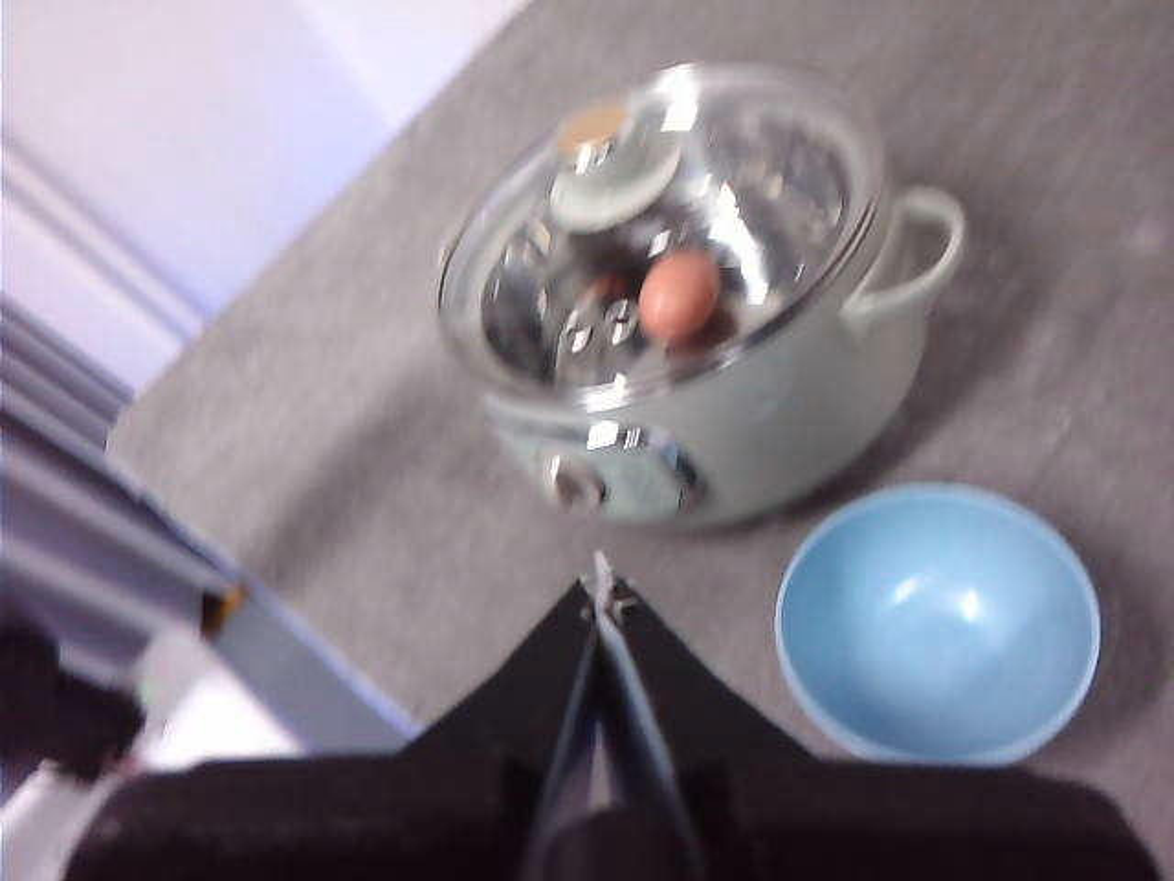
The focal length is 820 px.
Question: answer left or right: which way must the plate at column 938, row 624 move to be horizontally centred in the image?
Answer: left

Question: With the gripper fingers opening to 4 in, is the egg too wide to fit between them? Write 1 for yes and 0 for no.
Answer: 0

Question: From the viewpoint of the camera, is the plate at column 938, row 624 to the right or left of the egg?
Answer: right

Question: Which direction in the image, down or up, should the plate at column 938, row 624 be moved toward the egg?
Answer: up

